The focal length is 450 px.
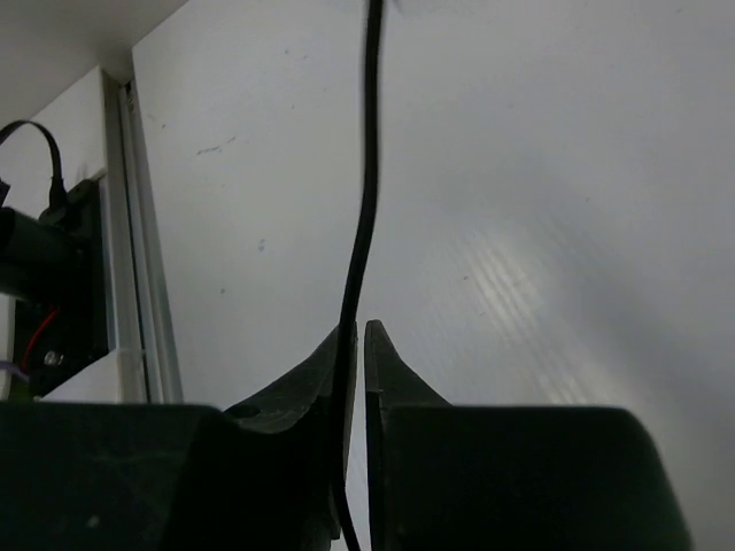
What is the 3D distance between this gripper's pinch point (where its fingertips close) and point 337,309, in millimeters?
109

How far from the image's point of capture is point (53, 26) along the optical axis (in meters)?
0.488

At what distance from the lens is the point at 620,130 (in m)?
0.229

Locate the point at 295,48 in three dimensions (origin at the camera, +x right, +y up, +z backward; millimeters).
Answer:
(-70, 190, -382)

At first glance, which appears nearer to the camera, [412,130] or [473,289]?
[473,289]

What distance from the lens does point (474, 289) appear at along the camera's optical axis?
22.7 centimetres

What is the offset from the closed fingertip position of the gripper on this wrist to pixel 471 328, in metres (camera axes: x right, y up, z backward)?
(0.051, -0.008, -0.070)

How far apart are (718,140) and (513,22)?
14.8cm

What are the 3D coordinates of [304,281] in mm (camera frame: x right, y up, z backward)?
(-44, -6, -275)

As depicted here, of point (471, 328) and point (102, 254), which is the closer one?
point (471, 328)

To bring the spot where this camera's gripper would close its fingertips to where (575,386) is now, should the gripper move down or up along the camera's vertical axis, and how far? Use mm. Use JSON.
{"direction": "down", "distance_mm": 29}

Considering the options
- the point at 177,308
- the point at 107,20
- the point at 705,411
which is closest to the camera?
the point at 705,411

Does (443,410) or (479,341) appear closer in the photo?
(443,410)

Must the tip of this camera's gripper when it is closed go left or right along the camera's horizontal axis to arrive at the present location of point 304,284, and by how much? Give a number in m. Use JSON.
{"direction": "left", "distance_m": 0.038}

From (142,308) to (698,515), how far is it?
1.127 ft

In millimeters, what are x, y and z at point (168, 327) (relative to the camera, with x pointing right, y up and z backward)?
(-145, -39, -311)

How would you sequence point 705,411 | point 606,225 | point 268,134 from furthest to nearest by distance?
point 268,134
point 606,225
point 705,411

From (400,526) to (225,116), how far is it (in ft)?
1.343

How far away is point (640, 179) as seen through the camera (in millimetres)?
214

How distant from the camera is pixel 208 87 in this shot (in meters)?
0.417

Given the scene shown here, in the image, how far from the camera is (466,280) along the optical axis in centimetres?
23.1

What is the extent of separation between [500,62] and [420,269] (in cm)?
14.4

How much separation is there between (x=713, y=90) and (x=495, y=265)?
0.135 metres

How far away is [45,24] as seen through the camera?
1.590ft

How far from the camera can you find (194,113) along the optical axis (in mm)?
410

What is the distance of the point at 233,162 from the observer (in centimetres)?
35.4

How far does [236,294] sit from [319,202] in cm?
8.2
